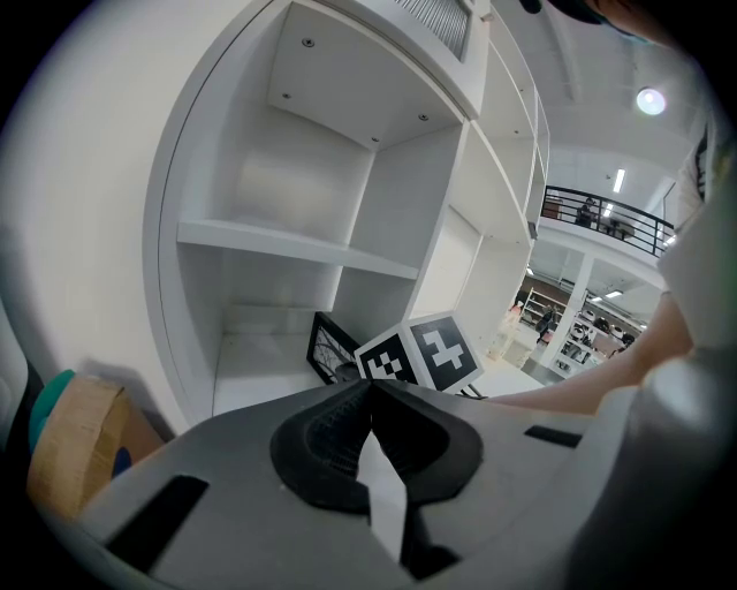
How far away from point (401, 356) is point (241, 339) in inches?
14.21

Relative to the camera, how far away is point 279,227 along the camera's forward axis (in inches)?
12.67

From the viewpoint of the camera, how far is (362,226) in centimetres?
35.8

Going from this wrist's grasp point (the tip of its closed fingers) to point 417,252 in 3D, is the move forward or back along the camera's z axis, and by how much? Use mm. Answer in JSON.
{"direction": "forward", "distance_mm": 127}

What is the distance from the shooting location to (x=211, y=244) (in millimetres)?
99

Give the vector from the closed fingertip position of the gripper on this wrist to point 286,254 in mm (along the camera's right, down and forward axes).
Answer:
(-77, -86, 23)

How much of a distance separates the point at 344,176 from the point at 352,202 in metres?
0.061

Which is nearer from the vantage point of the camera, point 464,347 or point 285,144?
point 464,347

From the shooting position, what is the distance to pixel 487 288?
2.425 ft

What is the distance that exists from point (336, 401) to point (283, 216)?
35.9 cm

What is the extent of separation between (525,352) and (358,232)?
4.042 ft

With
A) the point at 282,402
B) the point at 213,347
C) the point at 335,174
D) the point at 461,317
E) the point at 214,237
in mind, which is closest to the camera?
the point at 282,402

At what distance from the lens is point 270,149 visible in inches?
9.79

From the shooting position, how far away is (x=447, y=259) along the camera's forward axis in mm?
675

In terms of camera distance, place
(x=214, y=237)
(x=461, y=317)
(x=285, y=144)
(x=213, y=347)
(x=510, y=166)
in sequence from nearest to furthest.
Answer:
(x=214, y=237) < (x=213, y=347) < (x=285, y=144) < (x=510, y=166) < (x=461, y=317)

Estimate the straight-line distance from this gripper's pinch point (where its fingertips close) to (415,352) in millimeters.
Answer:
27

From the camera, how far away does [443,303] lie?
78.5cm

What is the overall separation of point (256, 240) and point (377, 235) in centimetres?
23.1

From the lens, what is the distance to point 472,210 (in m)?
0.522

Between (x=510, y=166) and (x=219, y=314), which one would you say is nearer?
(x=219, y=314)

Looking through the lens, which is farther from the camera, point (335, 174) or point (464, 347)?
point (335, 174)

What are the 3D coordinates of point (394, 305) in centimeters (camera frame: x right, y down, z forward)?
(3.7, 1.8, 26.5)

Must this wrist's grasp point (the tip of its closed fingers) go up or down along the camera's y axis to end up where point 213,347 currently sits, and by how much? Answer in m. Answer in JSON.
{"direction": "down", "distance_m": 0.033}

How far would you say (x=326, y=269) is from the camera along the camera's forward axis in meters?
0.415

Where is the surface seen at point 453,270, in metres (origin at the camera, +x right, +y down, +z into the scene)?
(0.368, -0.106, 0.727)

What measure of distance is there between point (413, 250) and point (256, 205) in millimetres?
308

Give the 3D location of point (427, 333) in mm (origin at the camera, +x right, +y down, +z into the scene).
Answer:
(44, 31, 128)
